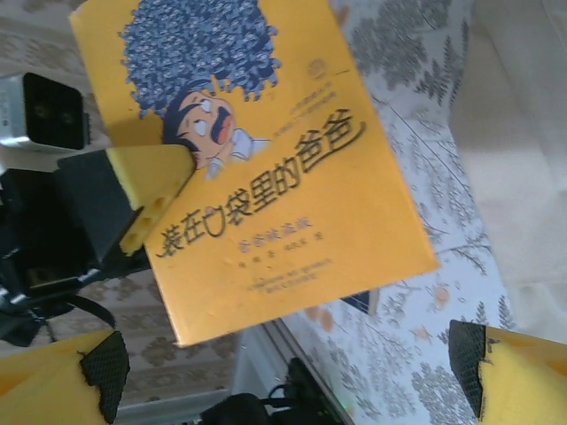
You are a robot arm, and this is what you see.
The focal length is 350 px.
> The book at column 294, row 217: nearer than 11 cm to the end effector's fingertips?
yes
